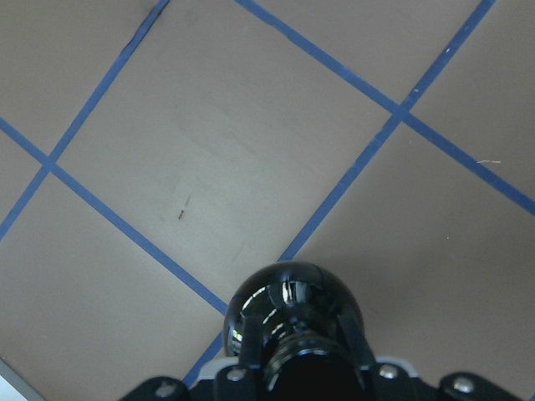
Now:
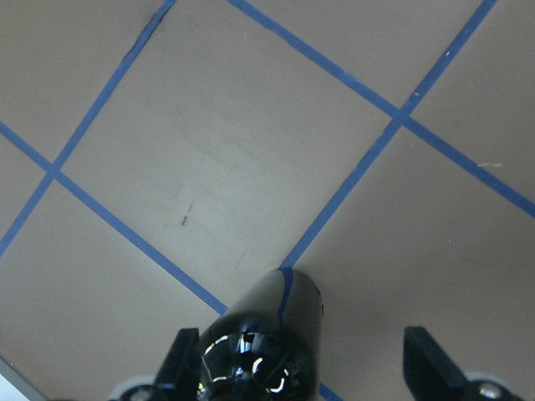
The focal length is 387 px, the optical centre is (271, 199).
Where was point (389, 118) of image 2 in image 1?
[389, 114]
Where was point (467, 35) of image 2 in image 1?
[467, 32]
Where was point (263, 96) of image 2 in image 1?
[262, 90]
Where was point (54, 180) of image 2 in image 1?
[50, 173]
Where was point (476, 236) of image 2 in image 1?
[474, 233]
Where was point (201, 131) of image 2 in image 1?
[200, 125]
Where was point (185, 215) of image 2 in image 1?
[182, 209]
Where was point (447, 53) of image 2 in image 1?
[447, 50]
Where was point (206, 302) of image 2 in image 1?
[202, 297]
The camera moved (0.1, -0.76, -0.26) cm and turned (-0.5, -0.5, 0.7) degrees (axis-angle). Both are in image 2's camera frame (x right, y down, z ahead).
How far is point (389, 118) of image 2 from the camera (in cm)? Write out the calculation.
Same point in image 1: (389, 114)
Lens distortion: small
Corrected for the turn = (389, 114) rotated by (0.5, 0.5, -0.7) degrees = (392, 109)
Parallax in y = 109 - 118 = -9 px, too small to triangulate
Estimated depth ≈ 34.4 cm
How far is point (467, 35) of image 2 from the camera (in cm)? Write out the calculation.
Same point in image 1: (467, 32)
Lens distortion: small
Corrected for the turn = (467, 32) rotated by (0.5, 0.5, -0.7) degrees = (470, 25)
Parallax in y = 25 - 35 = -10 px
Pixels from centre = 25 - 199 = -174 px
Depth = (focal length * move down - pixels from centre * move ahead) / parallax = (387 * (-0.76) - (-174) * (-0.26)) / (-10) = (-294.12 - 45.24) / (-10) = -339.36 / (-10) = 33.9 cm
